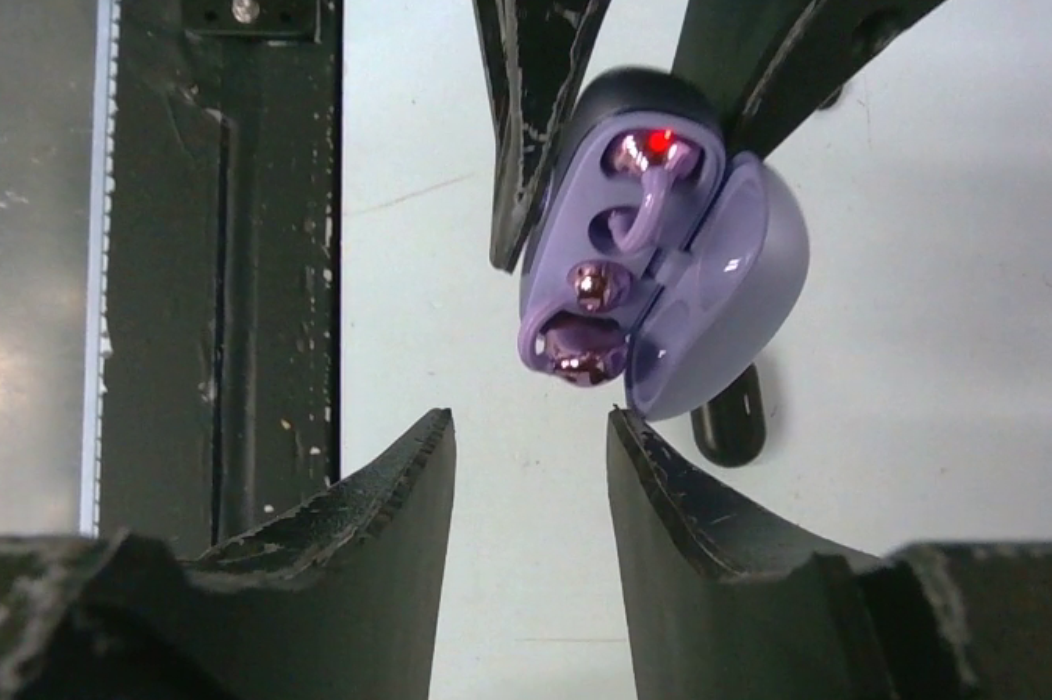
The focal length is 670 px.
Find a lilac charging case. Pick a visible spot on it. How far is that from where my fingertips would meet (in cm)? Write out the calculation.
Where the fingertips would meet: at (530, 422), depth ≈ 14.9 cm
Lilac charging case: at (722, 271), depth ≈ 11.5 cm
Ahead = object depth − fingertip depth = 11.5 − 14.9 = -3.4 cm
Right of the fingertips ≈ 3.3 cm
Down from the fingertips ≈ -3.0 cm
Distance = √(ahead² + right² + down²) = √((-3.4)² + 3.3² + (-3.0)²) = 5.6 cm
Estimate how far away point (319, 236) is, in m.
0.370
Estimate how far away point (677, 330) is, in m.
0.127
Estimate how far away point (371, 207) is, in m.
0.375
